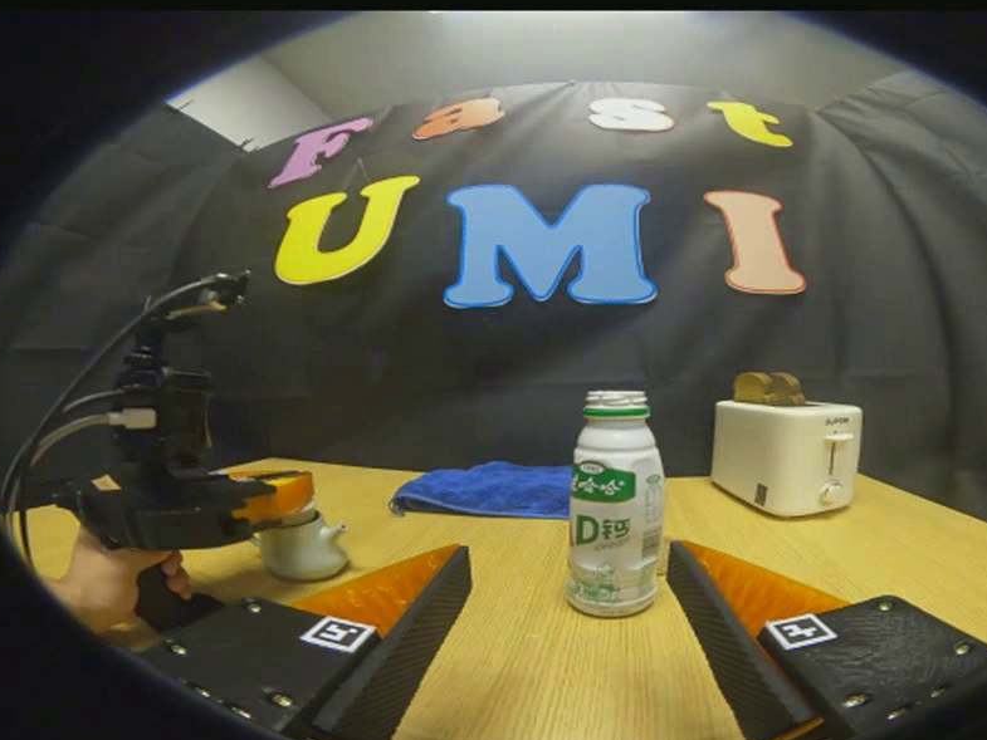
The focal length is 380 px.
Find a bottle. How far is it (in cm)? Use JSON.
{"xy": [619, 479], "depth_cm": 22.1}
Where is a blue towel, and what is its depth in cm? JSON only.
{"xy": [512, 491], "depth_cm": 48.2}
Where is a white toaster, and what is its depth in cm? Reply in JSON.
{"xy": [786, 450], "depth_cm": 37.5}
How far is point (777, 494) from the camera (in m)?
0.384
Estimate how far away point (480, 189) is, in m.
0.565
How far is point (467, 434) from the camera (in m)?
0.647
